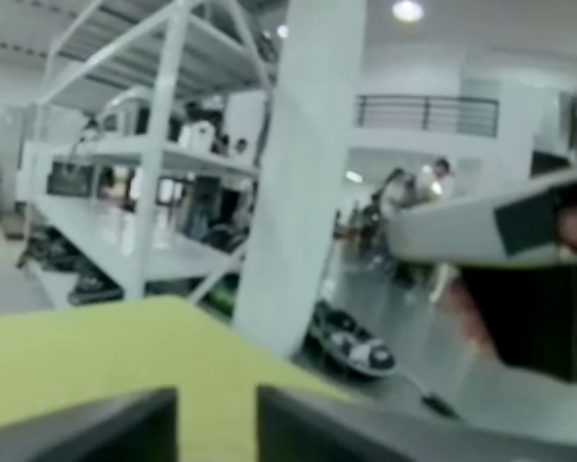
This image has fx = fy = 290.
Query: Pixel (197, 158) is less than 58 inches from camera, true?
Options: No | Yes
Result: Yes
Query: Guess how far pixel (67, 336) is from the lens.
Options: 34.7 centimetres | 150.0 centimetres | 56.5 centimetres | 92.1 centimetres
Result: 34.7 centimetres
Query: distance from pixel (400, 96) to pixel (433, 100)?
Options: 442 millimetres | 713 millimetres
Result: 713 millimetres
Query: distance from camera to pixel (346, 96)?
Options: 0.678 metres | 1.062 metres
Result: 1.062 metres
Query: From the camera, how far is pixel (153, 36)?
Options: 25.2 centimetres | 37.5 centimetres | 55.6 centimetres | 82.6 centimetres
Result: 82.6 centimetres
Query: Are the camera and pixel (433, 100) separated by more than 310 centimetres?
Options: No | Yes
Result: Yes
